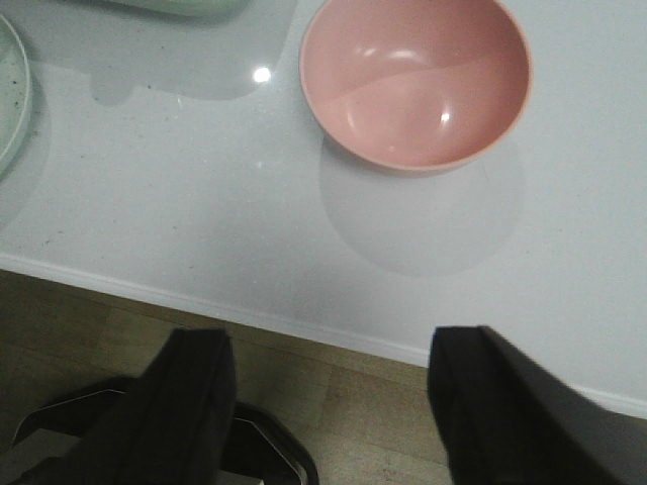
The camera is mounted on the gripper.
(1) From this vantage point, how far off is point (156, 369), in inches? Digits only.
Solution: 3.7
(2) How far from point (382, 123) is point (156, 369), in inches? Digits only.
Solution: 10.6
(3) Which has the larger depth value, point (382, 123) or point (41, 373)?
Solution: point (41, 373)
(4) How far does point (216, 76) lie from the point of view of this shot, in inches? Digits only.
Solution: 14.0
